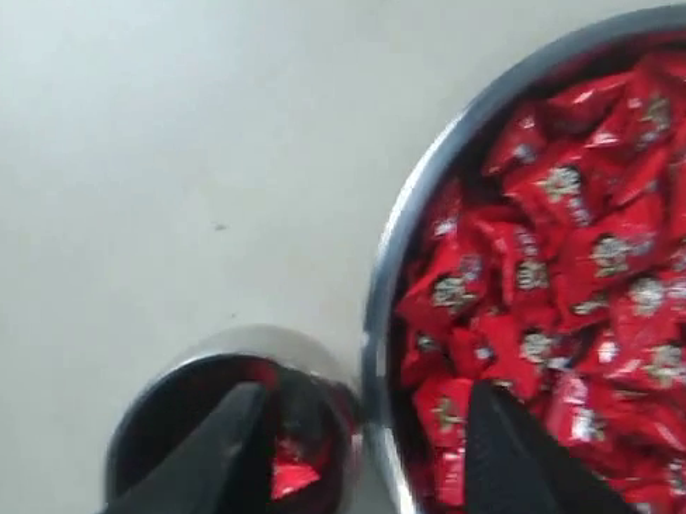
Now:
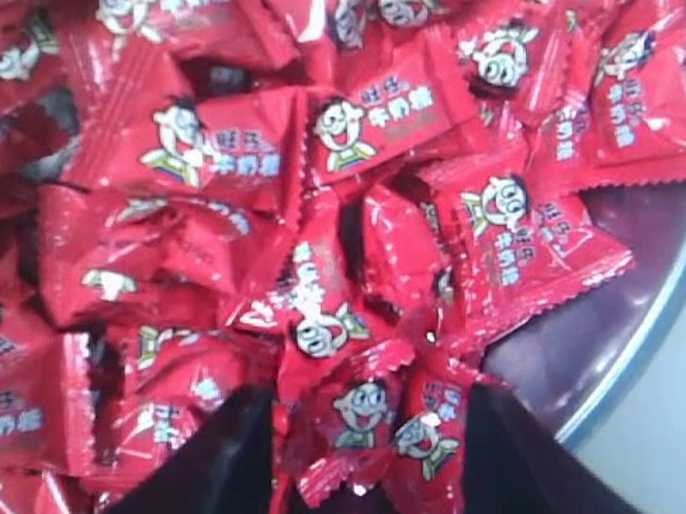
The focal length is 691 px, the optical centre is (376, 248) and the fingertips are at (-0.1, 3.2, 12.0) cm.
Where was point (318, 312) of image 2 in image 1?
out of view
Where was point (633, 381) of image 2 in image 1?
out of view
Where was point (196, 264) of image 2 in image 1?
[659, 432]
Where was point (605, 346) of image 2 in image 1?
out of view
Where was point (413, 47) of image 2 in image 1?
out of view
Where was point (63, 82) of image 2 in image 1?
[608, 322]
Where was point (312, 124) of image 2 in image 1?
out of view
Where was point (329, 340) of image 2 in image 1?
out of view
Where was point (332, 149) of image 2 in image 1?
out of view
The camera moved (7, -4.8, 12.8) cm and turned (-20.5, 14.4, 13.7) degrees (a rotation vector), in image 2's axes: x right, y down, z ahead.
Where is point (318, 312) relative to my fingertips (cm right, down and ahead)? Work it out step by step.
In image 1: out of view, so can't triangulate
Estimated depth ≈ 14.8 cm
Right of the camera = (x - centre x) × depth / focal length = (318 - 376) × 14.8 / 691 = -1.2 cm
Down from the camera = (y - centre y) × depth / focal length = (312 - 248) × 14.8 / 691 = 1.4 cm
Offset = (right, down, depth) - fingertips = (-1.2, 1.4, 14.8) - (-0.1, 3.2, 12.0) = (-1.1, -1.8, 2.8) cm
Is that point where the fingertips would close? no
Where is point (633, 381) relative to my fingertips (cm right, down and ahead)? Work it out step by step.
In image 1: out of view, so can't triangulate
Estimated depth ≈ 17.2 cm
Right of the camera = (x - centre x) × depth / focal length = (633 - 376) × 17.2 / 691 = 6.4 cm
Down from the camera = (y - centre y) × depth / focal length = (381 - 248) × 17.2 / 691 = 3.3 cm
Offset = (right, down, depth) - fingertips = (6.4, 3.3, 17.2) - (-0.1, 3.2, 12.0) = (6.5, 0.1, 5.2) cm
Is that point where the fingertips would close? no
